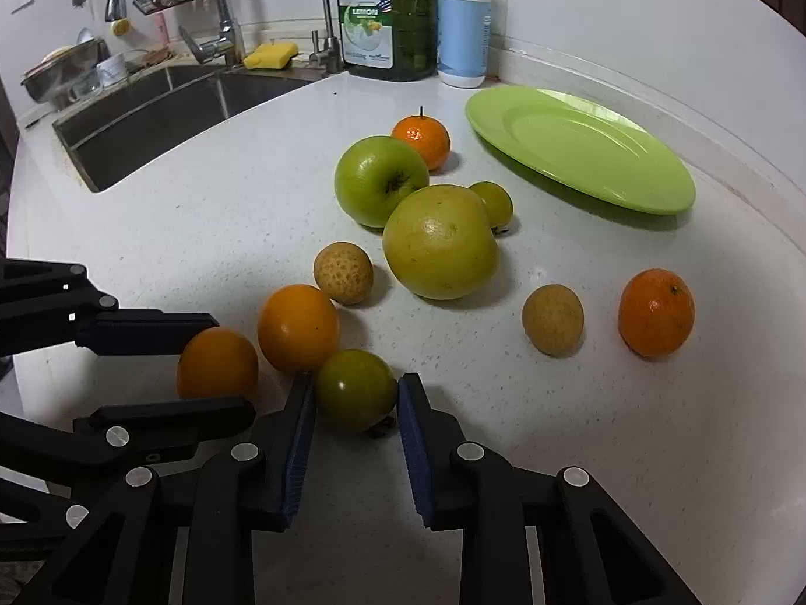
If they were exactly equal in size, which would fill less of the frame: the orange at [297, 324] or the green dish-soap bottle at [375, 52]?
(1) the orange
(2) the green dish-soap bottle
Answer:
2
By the rule that equal-sized things look smaller with distance, which of two equal-sized objects at these positions would seem smallest, the orange at [297, 324] or the green dish-soap bottle at [375, 52]?
(1) the green dish-soap bottle
(2) the orange
Answer:
1
